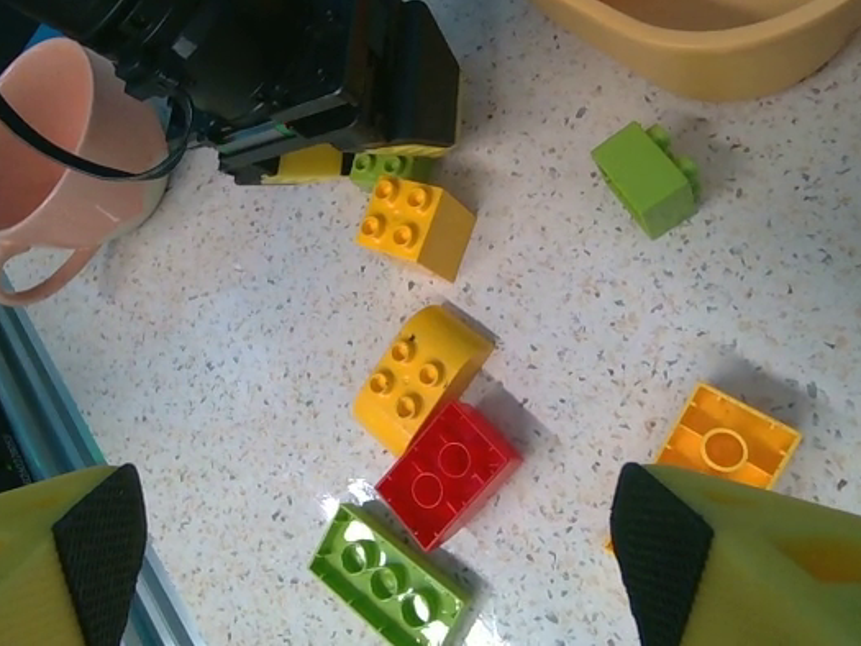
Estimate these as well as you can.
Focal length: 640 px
### Depth to the orange brick @ (727, 436), please.
20.0 centimeters

### Depth to the green block, please.
22.3 centimeters

### Depth to the yellow two-by-two brick @ (415, 225), please.
25.6 centimeters

### Depth to the red brick @ (448, 471), please.
24.1 centimeters

### Depth to the orange-yellow bin, please.
20.3 centimeters

### Depth to the curved yellow brick @ (419, 376), please.
25.6 centimeters

